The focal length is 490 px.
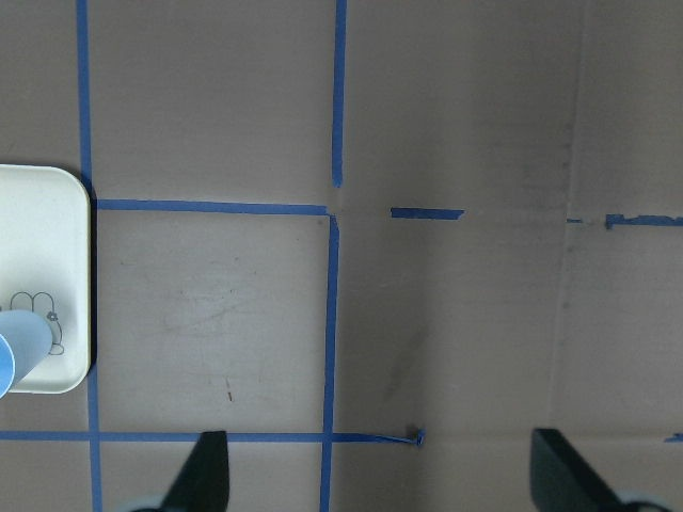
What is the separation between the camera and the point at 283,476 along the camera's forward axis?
0.524 metres

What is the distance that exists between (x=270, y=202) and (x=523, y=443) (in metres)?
0.373

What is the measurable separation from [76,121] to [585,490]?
504mm

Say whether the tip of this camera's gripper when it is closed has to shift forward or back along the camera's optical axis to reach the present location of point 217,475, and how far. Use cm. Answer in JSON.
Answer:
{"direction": "back", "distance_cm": 2.8}

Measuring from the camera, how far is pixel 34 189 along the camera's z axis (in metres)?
0.469

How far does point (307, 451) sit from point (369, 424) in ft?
0.236

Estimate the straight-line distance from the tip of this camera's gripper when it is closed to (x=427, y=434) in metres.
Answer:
0.397

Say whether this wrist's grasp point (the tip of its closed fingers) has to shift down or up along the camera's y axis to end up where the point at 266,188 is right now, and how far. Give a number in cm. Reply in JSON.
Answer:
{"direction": "up", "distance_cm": 12.5}

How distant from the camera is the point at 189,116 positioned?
47.2cm

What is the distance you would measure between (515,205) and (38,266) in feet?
1.559

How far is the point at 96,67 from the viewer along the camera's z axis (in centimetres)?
46.1

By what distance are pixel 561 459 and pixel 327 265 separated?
38.1cm

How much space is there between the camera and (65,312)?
485 mm

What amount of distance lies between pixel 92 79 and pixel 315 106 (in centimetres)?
21.0

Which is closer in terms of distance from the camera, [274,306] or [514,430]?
[274,306]

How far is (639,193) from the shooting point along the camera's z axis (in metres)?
0.506

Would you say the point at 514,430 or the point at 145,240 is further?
the point at 514,430

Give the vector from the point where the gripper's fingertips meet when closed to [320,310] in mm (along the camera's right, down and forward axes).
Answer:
(-37, -2, 342)

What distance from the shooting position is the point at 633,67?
489mm

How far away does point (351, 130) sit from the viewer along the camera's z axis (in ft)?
1.580

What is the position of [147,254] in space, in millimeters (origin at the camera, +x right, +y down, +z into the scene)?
(-195, -1, 486)

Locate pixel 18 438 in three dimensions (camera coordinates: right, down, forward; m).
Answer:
(-0.335, 0.188, 0.502)

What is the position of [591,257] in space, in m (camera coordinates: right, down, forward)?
(0.255, 0.002, 0.512)

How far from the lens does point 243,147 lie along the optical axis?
0.478 m

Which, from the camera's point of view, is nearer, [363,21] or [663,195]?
[363,21]
